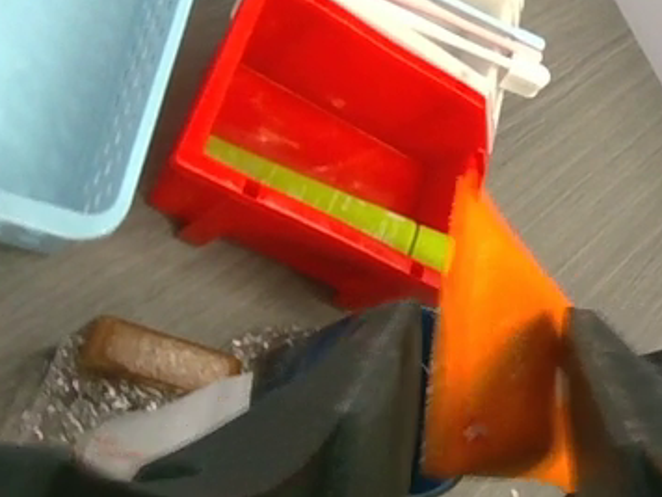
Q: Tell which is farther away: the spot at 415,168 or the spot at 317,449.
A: The spot at 415,168.
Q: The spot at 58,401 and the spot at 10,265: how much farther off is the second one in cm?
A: 5.7 cm.
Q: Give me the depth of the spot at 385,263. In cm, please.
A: 38.8 cm.
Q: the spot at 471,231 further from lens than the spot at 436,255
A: No.
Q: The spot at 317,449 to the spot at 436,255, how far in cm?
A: 33.9 cm.
